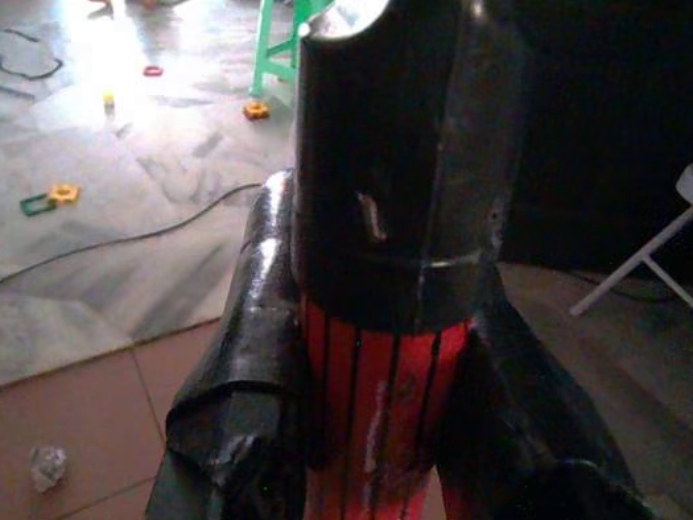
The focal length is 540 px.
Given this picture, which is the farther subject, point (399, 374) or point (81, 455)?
point (81, 455)

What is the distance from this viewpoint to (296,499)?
0.062 meters

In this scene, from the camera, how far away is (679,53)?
3.163 ft

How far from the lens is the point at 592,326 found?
1170 mm

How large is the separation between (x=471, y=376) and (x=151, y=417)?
941 mm

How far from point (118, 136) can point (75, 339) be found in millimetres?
760

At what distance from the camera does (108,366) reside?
969 mm

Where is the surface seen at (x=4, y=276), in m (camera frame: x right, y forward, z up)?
(-0.717, 1.105, -0.034)

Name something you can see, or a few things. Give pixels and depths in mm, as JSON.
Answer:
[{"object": "red shaft", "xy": [378, 465], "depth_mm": 73}]

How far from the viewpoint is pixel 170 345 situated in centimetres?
101.9

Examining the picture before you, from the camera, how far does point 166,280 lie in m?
1.141

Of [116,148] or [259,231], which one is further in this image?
[116,148]

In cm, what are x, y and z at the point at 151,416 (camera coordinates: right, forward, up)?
(-33.2, 90.7, -26.5)

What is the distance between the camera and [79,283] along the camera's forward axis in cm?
111.1

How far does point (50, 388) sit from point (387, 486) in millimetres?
1010

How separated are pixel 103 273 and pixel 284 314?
1.185 m

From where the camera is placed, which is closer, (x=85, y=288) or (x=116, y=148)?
(x=85, y=288)

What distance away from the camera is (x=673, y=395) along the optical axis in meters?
1.056
